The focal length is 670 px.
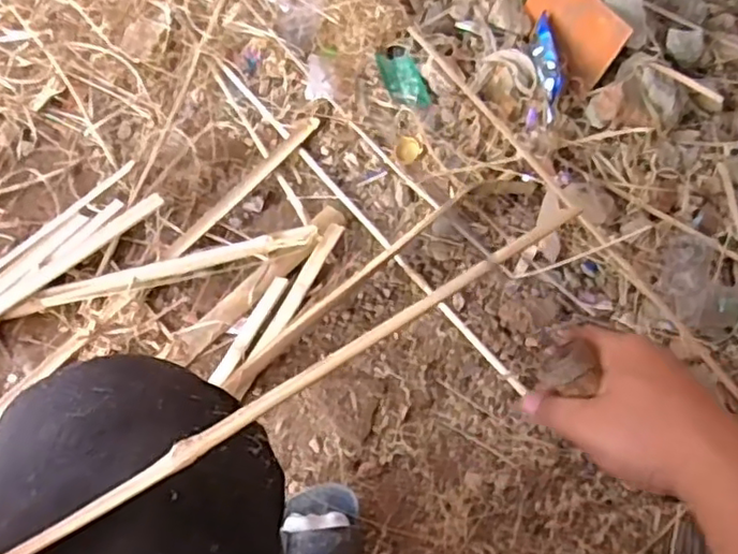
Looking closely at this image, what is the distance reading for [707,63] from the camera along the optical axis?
1058mm

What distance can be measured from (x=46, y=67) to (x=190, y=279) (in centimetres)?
46.1

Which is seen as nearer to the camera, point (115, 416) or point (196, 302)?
point (115, 416)

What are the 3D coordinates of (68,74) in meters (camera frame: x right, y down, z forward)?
(-0.476, -0.321, 1.087)

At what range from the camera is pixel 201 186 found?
1.028 metres

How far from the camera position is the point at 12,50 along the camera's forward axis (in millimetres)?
1096

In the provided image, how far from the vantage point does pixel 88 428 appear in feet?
1.249

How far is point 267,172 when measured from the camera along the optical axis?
1.011 m

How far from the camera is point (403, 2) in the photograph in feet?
3.575

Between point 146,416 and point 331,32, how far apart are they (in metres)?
0.851

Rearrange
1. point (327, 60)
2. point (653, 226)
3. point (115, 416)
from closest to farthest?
point (115, 416) < point (653, 226) < point (327, 60)

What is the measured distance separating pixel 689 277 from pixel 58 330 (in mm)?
832

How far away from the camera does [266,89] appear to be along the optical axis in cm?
108.2

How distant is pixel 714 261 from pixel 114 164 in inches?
35.25

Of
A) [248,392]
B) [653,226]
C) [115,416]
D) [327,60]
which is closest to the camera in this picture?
[115,416]

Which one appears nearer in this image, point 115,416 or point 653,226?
point 115,416

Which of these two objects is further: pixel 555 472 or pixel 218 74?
pixel 218 74

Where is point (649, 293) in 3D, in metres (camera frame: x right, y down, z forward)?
(0.367, 0.022, 0.854)

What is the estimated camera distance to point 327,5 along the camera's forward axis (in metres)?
1.088

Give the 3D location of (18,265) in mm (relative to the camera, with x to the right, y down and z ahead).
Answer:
(-476, -16, 939)

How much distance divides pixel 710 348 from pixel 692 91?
412 mm

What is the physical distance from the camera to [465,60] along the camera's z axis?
3.400 ft

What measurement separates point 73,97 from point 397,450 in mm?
753
